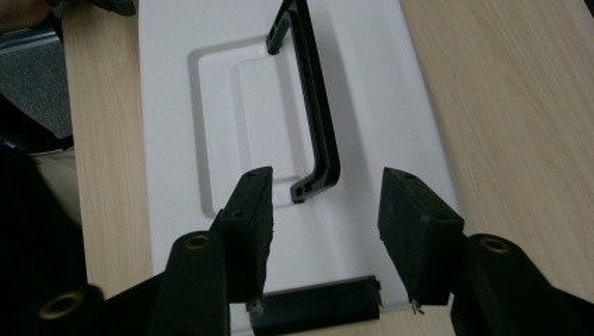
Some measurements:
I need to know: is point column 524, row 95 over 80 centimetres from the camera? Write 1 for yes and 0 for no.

0

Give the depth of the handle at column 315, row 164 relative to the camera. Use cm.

14.6 centimetres

